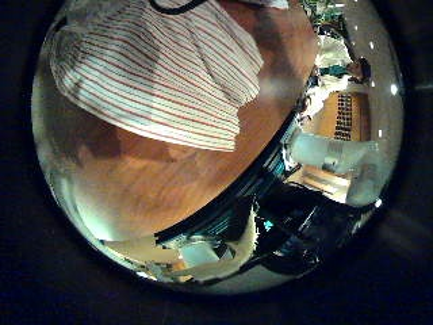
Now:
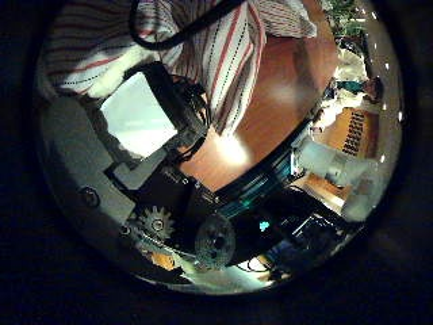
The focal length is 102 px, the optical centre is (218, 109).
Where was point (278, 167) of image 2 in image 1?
[270, 166]
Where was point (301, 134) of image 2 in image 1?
[289, 128]
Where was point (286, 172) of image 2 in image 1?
[280, 169]
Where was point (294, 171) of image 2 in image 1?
[288, 166]
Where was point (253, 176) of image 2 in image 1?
[246, 180]
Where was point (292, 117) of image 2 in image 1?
[277, 112]
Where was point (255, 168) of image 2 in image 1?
[246, 171]
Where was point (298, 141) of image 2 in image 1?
[287, 136]
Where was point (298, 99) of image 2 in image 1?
[280, 92]
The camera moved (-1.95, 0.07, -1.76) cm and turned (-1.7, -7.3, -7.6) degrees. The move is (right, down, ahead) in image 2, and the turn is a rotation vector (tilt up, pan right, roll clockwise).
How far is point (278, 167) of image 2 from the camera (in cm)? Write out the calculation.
Match in image 1: (270, 166)
Lens distortion: too large to triangulate
Depth by eye ≈ 23.6 cm
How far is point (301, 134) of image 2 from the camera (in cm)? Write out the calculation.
Match in image 1: (289, 128)
Lens distortion: too large to triangulate
Depth by eye ≈ 24.4 cm
